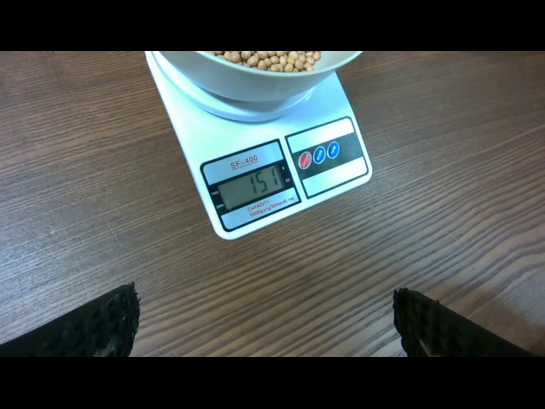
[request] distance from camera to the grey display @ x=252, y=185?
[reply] 217 millimeters
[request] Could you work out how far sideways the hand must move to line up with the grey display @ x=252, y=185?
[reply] 16 millimeters to the left
